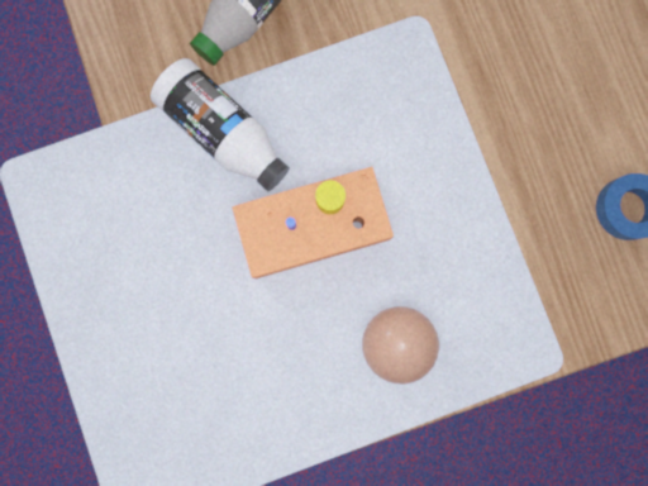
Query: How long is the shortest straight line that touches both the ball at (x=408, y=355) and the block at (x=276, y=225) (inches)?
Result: 2
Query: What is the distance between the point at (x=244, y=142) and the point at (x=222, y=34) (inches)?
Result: 4
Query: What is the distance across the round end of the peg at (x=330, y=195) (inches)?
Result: 1
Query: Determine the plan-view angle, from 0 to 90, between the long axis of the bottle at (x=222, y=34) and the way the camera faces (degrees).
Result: 37
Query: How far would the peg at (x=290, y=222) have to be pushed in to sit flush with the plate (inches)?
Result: 1
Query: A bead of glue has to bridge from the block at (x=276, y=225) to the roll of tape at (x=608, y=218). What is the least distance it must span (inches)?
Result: 8
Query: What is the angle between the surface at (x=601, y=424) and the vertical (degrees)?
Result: 90
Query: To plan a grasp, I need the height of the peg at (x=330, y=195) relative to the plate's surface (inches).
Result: 1
